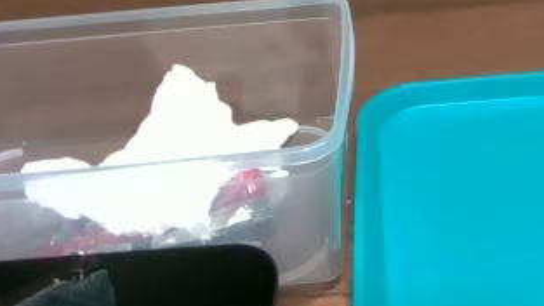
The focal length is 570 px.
Depth of the surface at [68, 209] from the viewer?
Answer: 29.0 centimetres
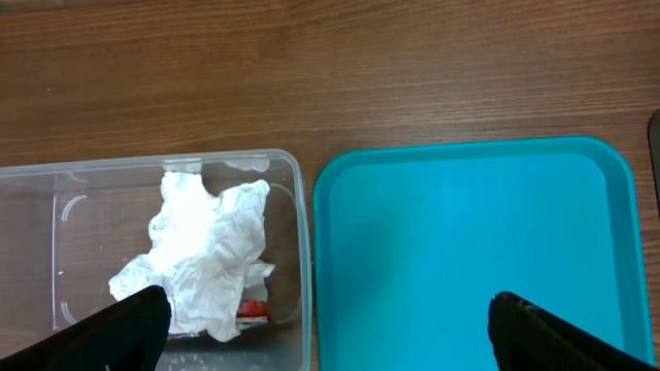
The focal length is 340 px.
Depth of the surface at [461, 289] from the viewer?
Answer: 33.6 centimetres
